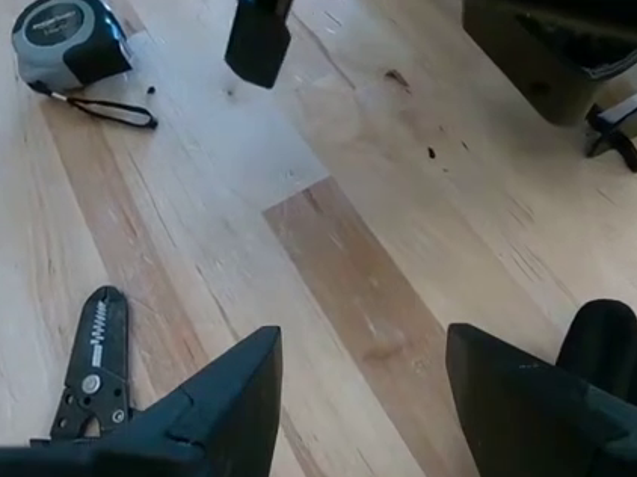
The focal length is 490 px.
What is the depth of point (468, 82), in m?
0.29
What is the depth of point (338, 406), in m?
0.22
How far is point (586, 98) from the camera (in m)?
0.19
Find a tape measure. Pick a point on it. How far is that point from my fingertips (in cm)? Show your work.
Where the fingertips would meet: pixel (370, 343), depth: about 10.9 cm
Tape measure: pixel (70, 46), depth: about 29.4 cm
Ahead = object depth - fingertip depth = 29.4 - 10.9 = 18.5 cm
Right of the fingertips: about -16.4 cm
Down from the fingertips: about -14.8 cm
Straight-line distance = sqrt(ahead^2 + right^2 + down^2) = sqrt(18.5^2 + (-16.4)^2 + (-14.8)^2) = 28.8 cm
